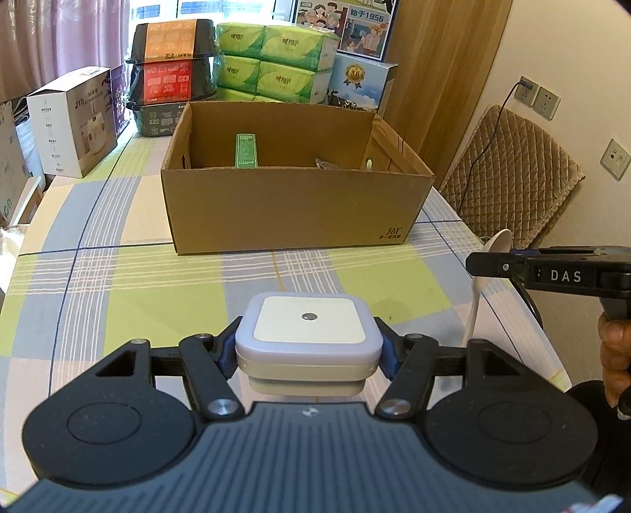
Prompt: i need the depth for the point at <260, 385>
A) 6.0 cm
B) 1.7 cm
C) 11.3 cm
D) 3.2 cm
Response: C) 11.3 cm

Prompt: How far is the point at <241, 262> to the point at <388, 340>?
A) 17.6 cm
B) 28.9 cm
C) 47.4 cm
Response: B) 28.9 cm

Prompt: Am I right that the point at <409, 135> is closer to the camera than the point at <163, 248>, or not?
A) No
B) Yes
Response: A) No

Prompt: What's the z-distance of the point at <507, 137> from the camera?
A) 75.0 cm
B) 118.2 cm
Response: A) 75.0 cm

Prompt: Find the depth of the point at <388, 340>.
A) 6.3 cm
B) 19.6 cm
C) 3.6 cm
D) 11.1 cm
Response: D) 11.1 cm

